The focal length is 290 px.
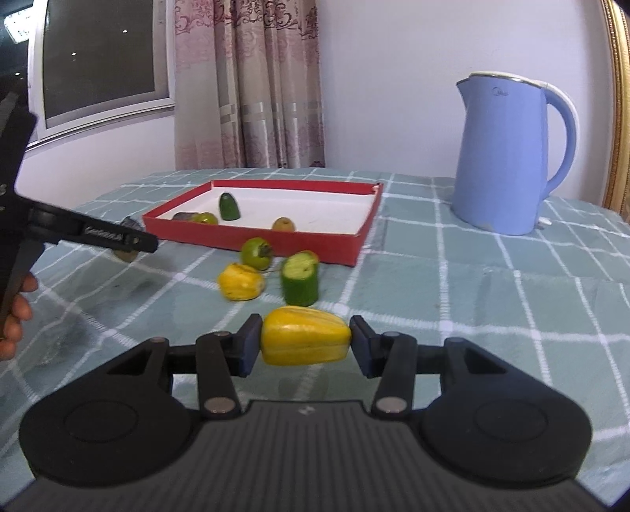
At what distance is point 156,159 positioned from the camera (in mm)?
1033

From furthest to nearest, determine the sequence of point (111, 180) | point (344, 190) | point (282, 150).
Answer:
point (282, 150) → point (111, 180) → point (344, 190)

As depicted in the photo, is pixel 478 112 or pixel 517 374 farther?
pixel 478 112

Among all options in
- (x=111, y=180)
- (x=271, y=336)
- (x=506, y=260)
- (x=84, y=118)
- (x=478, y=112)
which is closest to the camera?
(x=271, y=336)

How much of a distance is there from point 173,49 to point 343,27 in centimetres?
75.8

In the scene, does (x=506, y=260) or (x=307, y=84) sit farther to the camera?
(x=307, y=84)

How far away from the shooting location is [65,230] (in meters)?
0.147

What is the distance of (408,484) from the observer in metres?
0.034

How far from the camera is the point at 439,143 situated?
107.9 cm

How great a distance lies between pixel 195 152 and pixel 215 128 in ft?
0.374

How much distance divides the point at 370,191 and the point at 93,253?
0.445 meters

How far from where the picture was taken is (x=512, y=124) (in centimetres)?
29.6

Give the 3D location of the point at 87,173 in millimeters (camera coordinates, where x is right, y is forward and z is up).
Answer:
(-815, 850, 283)

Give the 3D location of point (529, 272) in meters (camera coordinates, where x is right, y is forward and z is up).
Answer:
(0.260, 0.266, -0.027)

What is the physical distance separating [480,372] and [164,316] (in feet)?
0.827

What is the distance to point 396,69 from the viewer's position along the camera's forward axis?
40.73 inches

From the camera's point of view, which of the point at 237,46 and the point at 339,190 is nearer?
the point at 339,190

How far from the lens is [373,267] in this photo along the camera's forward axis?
29.9cm

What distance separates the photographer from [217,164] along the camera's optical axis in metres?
0.996

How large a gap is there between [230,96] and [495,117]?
2.943ft

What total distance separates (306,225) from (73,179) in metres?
0.984

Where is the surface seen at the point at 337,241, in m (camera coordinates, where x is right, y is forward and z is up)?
(0.032, 0.288, 0.007)

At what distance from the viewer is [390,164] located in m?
1.248
